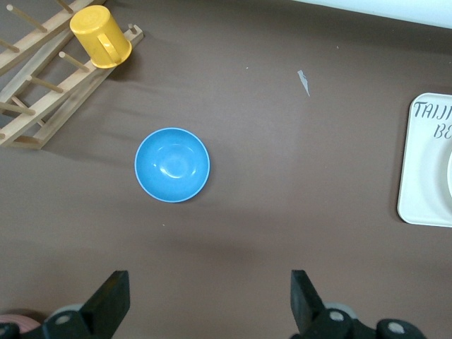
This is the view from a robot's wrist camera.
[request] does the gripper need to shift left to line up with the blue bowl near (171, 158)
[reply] yep
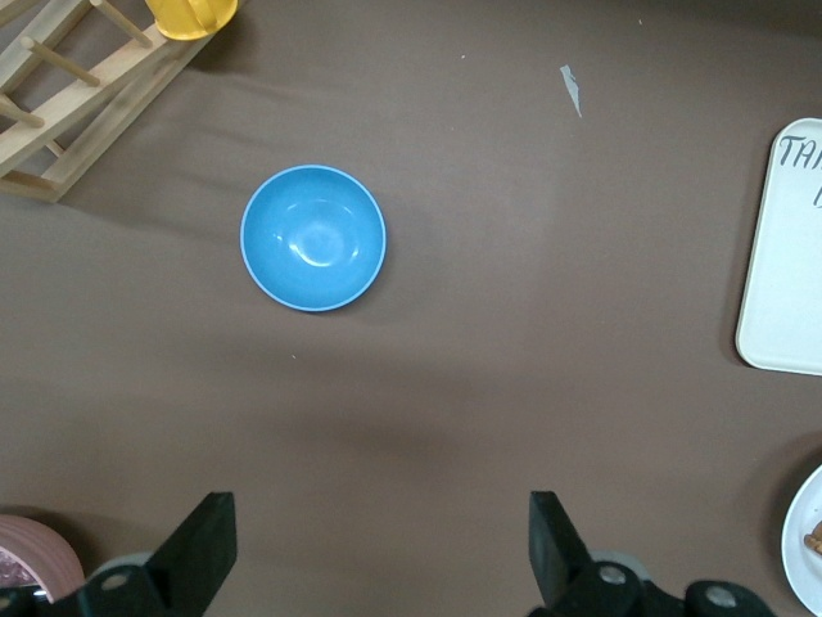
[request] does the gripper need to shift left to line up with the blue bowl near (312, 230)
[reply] yep
